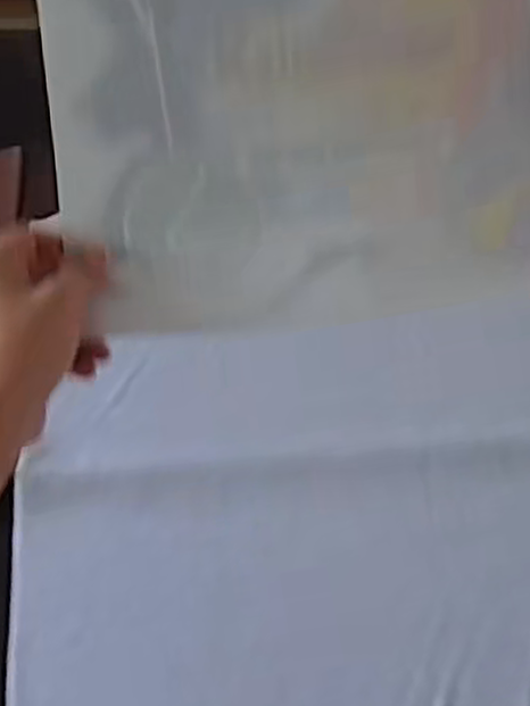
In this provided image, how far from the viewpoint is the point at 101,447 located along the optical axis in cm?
63.7

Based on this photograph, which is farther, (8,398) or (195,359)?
(195,359)

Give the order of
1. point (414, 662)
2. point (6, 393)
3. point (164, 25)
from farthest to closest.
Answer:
1. point (414, 662)
2. point (164, 25)
3. point (6, 393)

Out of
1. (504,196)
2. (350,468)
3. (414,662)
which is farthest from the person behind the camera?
(350,468)

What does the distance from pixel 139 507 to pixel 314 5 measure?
1.174 feet

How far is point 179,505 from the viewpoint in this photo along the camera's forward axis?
0.625m

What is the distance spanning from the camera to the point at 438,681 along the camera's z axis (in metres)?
0.554

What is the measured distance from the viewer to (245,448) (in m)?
0.652

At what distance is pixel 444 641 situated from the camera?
577 millimetres

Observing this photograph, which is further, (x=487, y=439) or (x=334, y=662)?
(x=487, y=439)

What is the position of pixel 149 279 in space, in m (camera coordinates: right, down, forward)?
(-0.061, -0.039, 0.455)

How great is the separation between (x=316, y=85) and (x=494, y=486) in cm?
33.8

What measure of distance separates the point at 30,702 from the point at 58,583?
76 mm

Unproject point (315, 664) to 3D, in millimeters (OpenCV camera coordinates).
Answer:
(30, 193, 559)

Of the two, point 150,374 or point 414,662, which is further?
point 150,374

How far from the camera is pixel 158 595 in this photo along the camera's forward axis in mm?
581

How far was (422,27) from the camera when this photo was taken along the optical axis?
44.7 cm

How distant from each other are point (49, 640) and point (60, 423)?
157mm

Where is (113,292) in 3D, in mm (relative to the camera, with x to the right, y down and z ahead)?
(-80, -32, 450)

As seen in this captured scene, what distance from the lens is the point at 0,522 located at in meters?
0.602

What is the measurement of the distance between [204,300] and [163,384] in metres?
0.214

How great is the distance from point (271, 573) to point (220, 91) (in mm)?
324

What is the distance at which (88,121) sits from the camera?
17.12 inches
